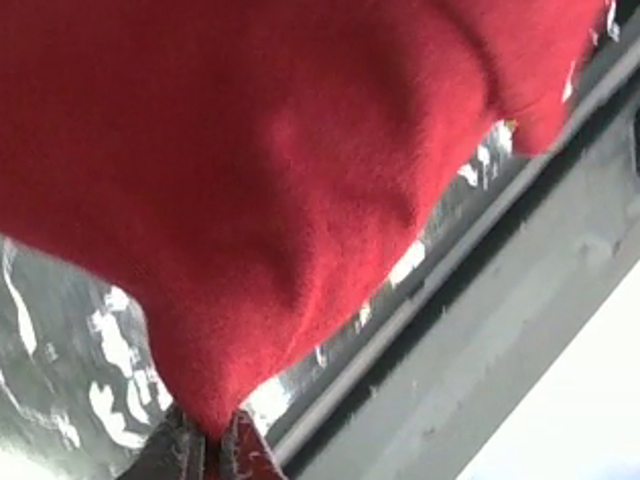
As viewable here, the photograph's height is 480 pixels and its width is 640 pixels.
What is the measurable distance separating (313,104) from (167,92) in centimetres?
3.7

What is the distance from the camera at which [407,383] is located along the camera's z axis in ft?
1.26

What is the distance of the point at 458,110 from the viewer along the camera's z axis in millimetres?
163

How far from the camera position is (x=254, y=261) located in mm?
137

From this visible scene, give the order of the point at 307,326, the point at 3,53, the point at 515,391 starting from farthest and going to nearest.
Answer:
the point at 515,391 → the point at 3,53 → the point at 307,326

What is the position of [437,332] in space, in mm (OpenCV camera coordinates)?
(55, 45, 385)

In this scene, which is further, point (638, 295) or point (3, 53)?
point (638, 295)

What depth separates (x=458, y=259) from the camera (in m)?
0.38

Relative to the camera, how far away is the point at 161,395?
27.9 cm

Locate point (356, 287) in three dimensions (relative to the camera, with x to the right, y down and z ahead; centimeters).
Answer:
(0.7, 0.9, 15.4)

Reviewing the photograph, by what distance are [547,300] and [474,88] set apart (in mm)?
298

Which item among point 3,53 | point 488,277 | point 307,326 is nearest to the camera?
point 307,326

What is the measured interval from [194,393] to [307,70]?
0.07 m

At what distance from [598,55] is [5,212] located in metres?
0.30

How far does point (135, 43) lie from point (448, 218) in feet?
0.66

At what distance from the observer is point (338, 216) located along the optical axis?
0.15 m

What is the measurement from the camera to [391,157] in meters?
0.16

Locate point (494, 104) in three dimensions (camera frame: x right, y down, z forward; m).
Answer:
(0.035, -0.027, 0.170)

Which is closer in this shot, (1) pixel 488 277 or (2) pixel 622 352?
(1) pixel 488 277

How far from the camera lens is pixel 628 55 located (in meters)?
0.41

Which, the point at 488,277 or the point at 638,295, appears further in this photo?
the point at 638,295

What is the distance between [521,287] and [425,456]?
101 millimetres

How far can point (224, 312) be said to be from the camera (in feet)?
0.42
